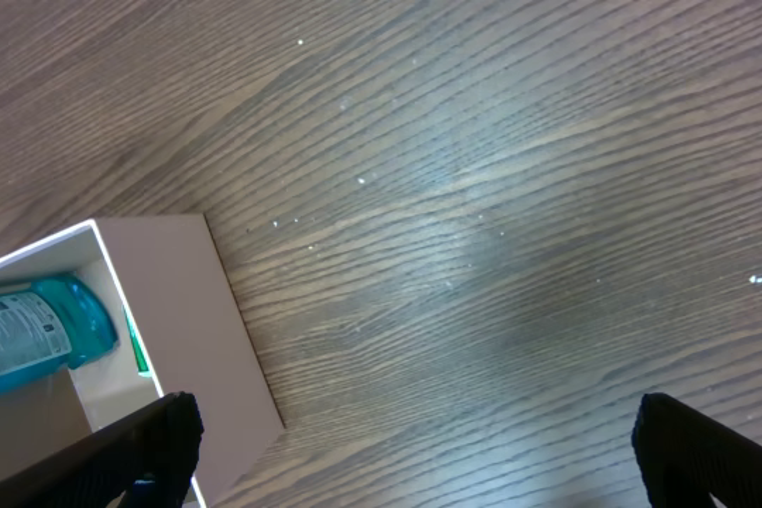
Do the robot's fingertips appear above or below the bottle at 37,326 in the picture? Below
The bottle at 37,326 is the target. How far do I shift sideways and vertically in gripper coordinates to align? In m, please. 0.277 m left, then 0.117 m down
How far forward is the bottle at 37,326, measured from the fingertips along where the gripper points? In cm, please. About 20.7 cm
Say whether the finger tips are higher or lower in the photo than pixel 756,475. Higher
